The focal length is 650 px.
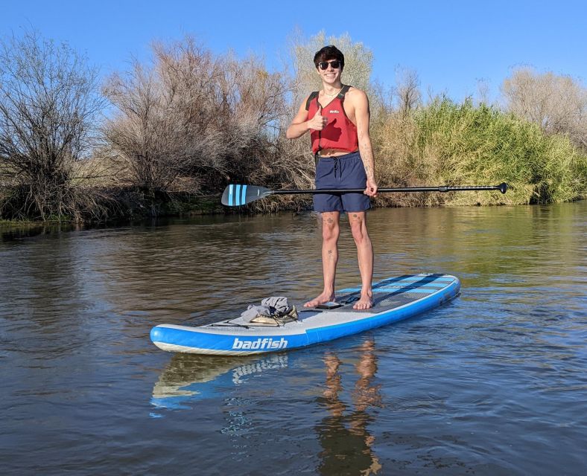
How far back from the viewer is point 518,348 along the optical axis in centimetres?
490

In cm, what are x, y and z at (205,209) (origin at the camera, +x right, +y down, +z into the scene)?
(-391, -127, 2870)

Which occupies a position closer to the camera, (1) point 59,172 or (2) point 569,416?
(2) point 569,416

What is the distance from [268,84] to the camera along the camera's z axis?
33.0m

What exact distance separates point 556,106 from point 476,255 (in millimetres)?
50920

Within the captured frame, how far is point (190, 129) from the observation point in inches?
1092

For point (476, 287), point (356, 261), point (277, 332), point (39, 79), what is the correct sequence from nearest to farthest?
point (277, 332)
point (476, 287)
point (356, 261)
point (39, 79)

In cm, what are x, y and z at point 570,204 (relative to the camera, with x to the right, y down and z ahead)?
(1457, -174, 3406)

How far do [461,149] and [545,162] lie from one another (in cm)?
647

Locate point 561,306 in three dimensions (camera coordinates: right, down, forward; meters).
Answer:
(2.68, 0.68, 6.49)

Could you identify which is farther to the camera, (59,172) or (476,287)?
(59,172)

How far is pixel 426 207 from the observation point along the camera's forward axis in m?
32.9

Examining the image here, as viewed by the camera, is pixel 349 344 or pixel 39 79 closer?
pixel 349 344

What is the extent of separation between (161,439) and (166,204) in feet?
80.7

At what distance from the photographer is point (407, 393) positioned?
155 inches

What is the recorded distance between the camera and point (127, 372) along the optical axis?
4.47m

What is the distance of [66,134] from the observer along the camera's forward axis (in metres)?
22.4

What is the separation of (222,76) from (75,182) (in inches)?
467

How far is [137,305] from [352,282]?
2827 mm

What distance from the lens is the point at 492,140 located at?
117 ft

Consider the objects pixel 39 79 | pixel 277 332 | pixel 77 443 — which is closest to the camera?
pixel 77 443

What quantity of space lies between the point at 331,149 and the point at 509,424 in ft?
10.7

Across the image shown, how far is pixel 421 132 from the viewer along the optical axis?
35.7 metres
